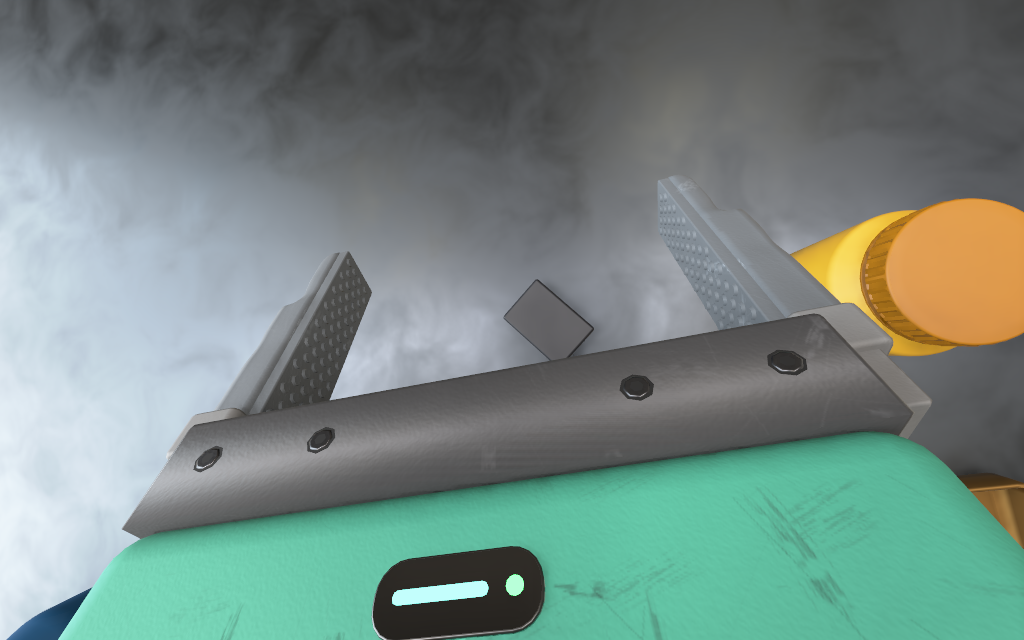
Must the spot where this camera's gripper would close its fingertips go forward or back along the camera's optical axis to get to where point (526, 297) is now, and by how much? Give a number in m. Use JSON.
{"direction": "forward", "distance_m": 0.160}

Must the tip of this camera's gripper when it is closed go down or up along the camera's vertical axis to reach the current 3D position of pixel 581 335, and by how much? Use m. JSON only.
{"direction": "down", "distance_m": 0.040}

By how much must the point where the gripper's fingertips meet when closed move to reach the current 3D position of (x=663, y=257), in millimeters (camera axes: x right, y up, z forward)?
(116, 18, 155)

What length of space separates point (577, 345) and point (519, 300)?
55mm

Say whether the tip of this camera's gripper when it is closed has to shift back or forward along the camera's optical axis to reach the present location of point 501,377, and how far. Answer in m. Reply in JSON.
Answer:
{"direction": "back", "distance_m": 0.082}

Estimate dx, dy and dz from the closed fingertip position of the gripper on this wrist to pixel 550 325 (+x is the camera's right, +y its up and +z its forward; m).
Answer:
(0.032, -0.033, 0.155)

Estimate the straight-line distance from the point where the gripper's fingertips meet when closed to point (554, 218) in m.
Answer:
0.183

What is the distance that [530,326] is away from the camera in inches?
12.13

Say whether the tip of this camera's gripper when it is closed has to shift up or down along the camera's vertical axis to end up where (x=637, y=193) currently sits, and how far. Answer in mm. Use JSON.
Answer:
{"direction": "up", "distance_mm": 67}

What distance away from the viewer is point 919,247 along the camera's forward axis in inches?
6.74

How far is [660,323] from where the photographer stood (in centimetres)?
30.3

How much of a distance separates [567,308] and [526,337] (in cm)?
3.8

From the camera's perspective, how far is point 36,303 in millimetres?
413

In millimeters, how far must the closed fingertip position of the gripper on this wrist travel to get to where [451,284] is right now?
190

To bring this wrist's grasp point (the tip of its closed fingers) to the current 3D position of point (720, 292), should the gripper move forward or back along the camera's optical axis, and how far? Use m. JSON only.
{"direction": "back", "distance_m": 0.048}

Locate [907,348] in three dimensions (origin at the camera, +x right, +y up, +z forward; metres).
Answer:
(0.187, -0.013, 0.193)

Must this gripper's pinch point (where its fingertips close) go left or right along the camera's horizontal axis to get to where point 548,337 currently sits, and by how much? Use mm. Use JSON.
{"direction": "right", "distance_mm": 31}

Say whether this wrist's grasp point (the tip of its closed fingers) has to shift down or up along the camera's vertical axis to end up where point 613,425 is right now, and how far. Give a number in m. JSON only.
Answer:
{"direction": "down", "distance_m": 0.043}

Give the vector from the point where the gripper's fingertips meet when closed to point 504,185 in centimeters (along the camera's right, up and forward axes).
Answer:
(-0.3, 8.0, 18.1)

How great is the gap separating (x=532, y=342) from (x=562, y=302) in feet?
0.123
